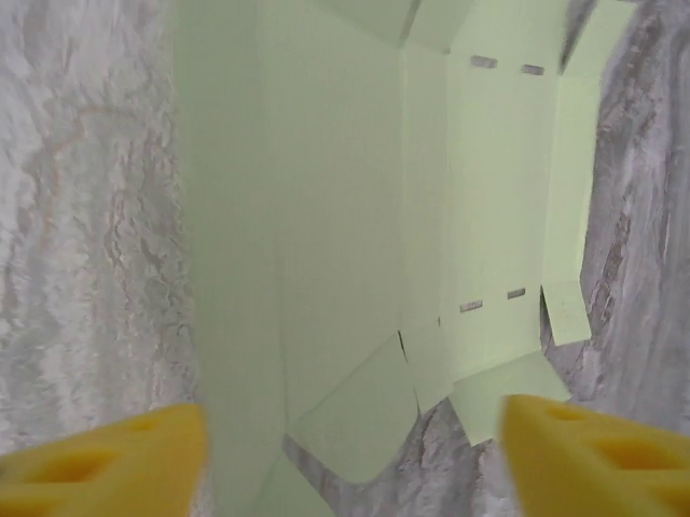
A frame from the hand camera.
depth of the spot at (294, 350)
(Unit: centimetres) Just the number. 20.3
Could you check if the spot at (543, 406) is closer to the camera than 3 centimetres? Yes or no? No
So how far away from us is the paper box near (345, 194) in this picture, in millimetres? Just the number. 204
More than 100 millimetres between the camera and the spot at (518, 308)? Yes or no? Yes
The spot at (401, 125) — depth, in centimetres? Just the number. 21.6
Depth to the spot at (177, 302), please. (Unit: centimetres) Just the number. 17.0
